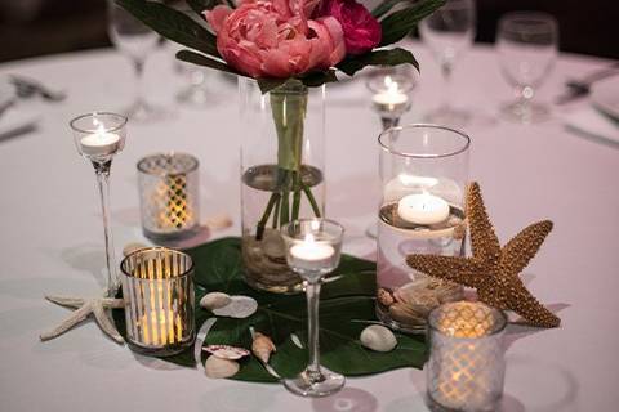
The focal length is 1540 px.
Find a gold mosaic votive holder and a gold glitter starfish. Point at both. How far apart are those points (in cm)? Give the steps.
Gold mosaic votive holder: pixel (159, 300), depth ≈ 144.0 cm
Gold glitter starfish: pixel (493, 264), depth ≈ 148.0 cm
Gap across the image ≈ 31.9 cm
Depth gap = 148.0 − 144.0 = 4.0 cm
Straight-line distance = √(gap across the image² + depth gap²) = √(31.9² + 4.0²) = 32.1 cm
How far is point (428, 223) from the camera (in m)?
1.503
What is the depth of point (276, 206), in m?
1.572
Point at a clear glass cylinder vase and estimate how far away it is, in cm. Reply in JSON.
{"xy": [277, 175], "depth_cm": 157.9}
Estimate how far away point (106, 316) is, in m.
1.513
